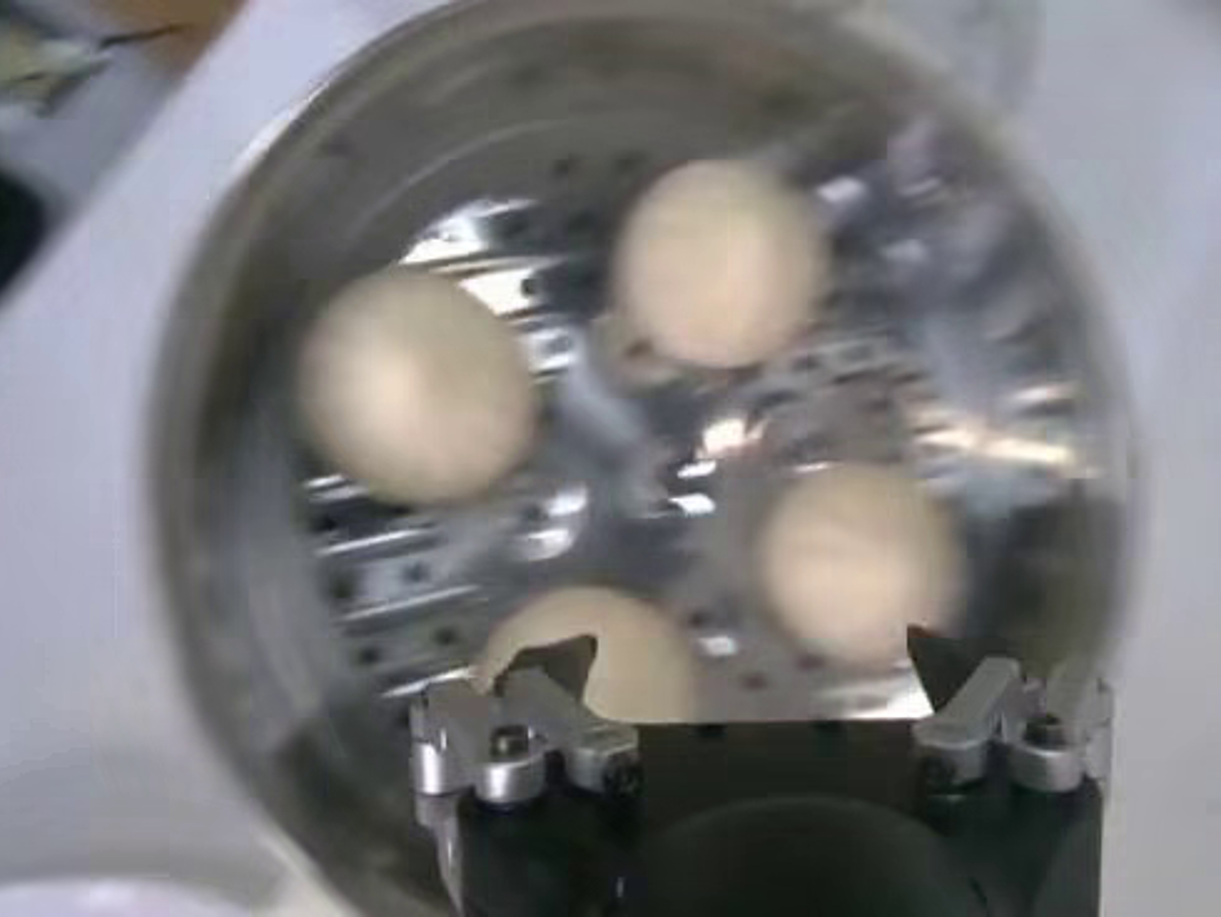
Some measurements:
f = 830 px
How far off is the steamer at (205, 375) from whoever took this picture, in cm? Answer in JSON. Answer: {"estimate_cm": 21.4}
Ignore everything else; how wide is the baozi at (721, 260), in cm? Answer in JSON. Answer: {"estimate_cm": 7.4}
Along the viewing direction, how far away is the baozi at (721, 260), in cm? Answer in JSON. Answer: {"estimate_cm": 28.4}
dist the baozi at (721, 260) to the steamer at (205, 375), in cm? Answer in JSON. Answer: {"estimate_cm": 15.8}
